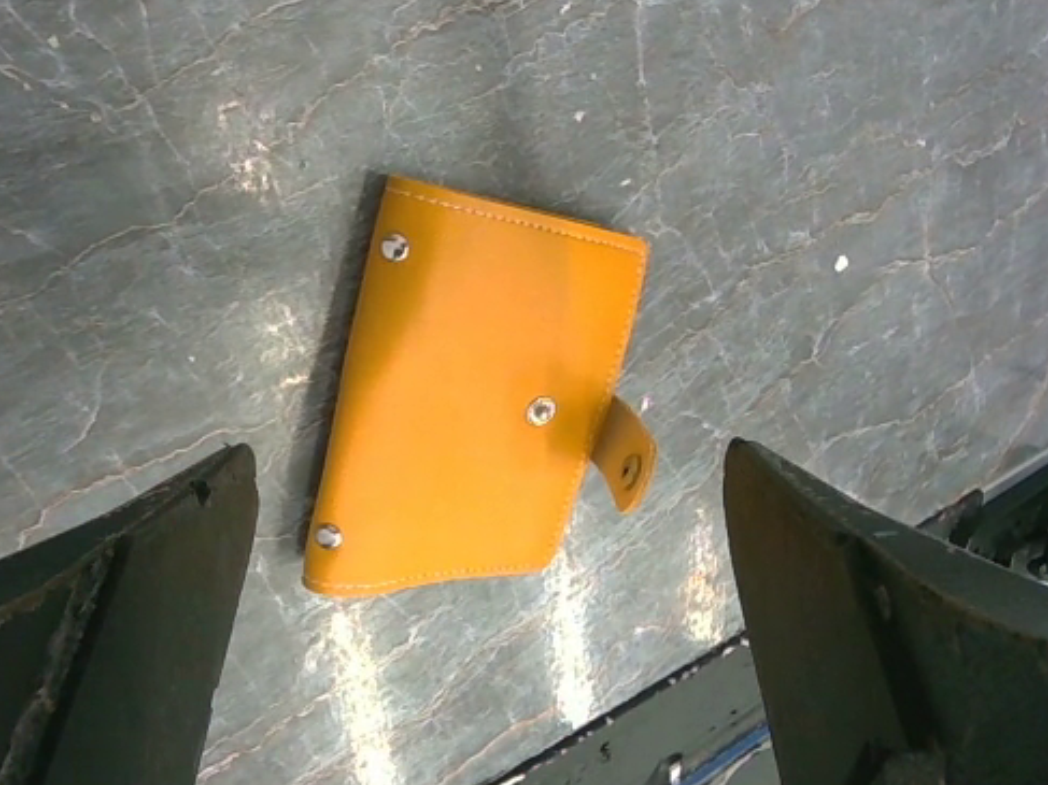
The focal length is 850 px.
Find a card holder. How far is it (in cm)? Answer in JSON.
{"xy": [498, 308], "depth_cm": 21.3}
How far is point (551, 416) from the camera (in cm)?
23.4
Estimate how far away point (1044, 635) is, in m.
0.067
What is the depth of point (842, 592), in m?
0.098
